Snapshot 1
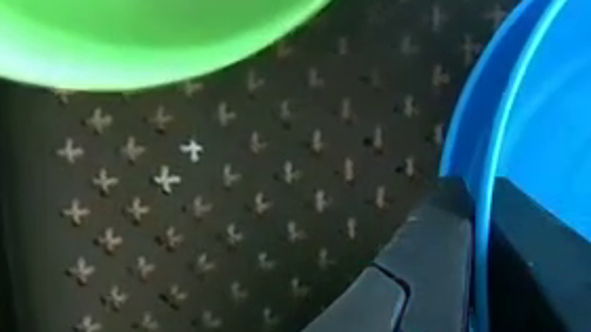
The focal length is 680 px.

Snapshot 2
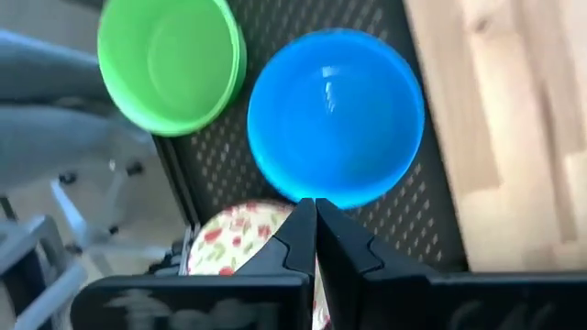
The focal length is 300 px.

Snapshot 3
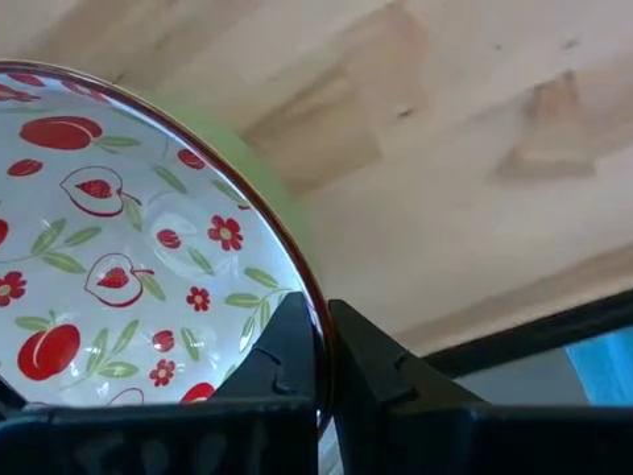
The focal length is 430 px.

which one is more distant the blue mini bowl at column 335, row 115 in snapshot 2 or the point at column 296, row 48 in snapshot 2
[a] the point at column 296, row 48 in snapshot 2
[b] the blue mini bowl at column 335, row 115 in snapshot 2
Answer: b
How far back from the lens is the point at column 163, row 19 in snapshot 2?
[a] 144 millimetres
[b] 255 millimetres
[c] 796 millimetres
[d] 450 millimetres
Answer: b
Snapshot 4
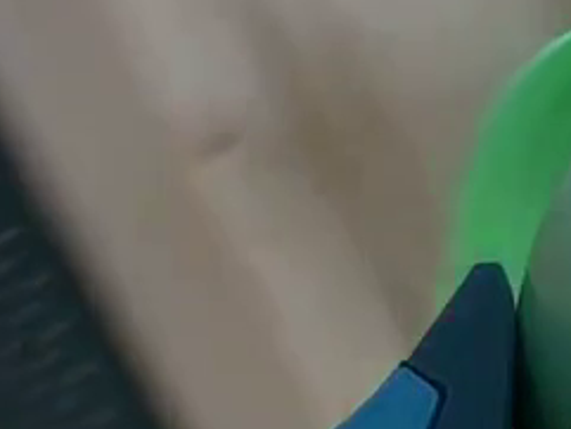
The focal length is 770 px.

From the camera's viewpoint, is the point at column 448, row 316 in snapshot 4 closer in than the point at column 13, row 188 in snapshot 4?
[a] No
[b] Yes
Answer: b
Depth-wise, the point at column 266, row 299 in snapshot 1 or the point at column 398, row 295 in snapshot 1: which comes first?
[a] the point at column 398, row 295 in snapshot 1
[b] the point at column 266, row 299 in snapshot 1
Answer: a
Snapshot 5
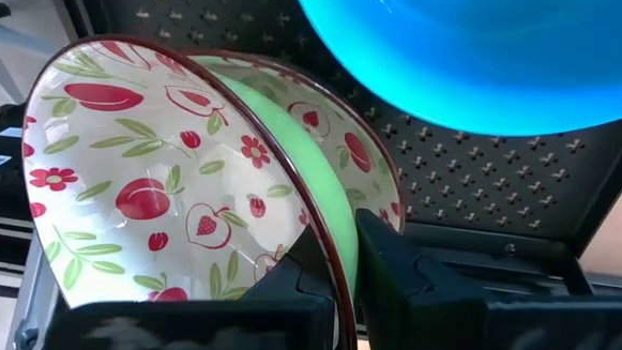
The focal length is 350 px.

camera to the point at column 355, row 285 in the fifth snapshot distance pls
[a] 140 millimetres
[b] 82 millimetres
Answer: b
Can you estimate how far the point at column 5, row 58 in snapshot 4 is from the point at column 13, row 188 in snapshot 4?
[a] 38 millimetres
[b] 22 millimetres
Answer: a
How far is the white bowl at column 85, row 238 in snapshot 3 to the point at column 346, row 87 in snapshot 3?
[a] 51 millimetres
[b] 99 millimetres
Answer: b
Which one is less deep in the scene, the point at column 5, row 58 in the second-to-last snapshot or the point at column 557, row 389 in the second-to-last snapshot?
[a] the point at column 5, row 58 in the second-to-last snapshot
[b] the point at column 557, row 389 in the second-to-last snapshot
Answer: b
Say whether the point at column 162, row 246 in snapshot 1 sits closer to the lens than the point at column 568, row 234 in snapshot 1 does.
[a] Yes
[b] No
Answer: b
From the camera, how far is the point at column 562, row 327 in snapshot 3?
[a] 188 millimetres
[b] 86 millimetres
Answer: a
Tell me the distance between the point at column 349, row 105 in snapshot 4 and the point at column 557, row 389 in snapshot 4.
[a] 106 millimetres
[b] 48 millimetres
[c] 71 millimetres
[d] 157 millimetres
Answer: d
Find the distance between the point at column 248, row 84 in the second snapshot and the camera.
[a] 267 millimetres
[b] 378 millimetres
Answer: a
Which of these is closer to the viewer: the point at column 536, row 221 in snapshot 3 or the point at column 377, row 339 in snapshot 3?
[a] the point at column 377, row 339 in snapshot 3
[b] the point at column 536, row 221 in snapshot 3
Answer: a
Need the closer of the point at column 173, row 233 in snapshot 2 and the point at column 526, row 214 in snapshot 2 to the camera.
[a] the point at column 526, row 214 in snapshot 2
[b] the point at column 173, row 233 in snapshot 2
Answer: a
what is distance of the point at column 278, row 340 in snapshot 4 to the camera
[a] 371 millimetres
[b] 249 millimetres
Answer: b
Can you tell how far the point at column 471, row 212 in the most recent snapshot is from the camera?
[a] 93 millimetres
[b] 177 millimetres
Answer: b
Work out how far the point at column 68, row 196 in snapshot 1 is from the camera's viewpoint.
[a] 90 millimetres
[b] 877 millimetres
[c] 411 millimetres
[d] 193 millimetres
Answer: d
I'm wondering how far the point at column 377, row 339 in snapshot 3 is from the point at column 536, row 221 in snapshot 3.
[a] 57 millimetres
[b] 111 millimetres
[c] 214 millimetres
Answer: b
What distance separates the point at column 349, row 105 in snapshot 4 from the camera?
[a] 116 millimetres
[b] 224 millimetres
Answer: b
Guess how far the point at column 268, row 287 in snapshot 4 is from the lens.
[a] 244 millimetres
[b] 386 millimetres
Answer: a
